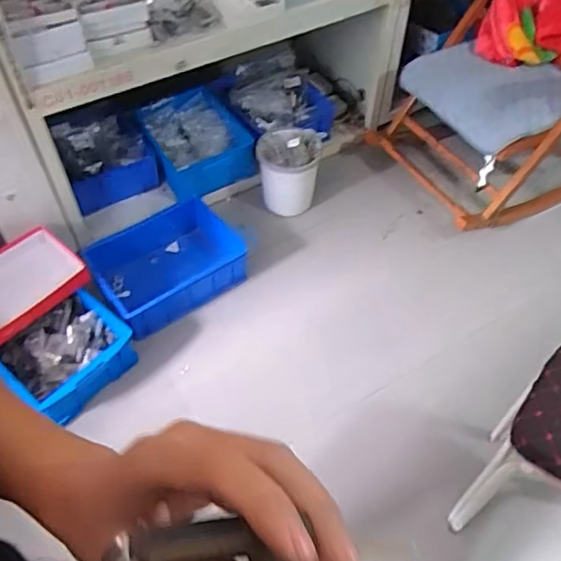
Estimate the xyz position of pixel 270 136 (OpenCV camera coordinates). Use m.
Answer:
(-0.033, -0.453, 1.725)

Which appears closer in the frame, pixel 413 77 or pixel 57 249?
pixel 57 249

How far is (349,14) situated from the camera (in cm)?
162.3

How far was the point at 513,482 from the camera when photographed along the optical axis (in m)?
1.30

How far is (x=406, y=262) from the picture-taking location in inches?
69.01

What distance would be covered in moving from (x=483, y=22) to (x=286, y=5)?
0.67 metres

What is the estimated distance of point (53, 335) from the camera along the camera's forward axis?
1.42 meters

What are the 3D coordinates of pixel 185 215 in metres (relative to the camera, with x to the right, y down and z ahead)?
(-0.312, -0.212, 1.763)

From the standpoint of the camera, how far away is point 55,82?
4.225 ft

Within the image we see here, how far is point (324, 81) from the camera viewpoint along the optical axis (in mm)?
2098

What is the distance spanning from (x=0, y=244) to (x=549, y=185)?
1.76 meters

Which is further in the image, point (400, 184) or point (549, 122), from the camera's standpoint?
point (400, 184)

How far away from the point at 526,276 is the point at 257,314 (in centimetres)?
80.5

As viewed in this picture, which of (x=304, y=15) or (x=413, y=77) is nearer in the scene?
(x=304, y=15)

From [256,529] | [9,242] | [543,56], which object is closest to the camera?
[256,529]

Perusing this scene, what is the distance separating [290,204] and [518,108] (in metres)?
0.73

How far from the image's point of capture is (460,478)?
1.27 meters

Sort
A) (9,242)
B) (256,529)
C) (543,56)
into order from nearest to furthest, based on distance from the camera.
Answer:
(256,529) → (9,242) → (543,56)

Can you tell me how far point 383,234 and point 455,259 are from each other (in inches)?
9.27

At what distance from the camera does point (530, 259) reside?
1689 millimetres

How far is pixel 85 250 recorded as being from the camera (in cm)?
164.2

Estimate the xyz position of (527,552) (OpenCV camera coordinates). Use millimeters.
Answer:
(543, 599, 1225)

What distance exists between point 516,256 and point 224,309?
901 mm
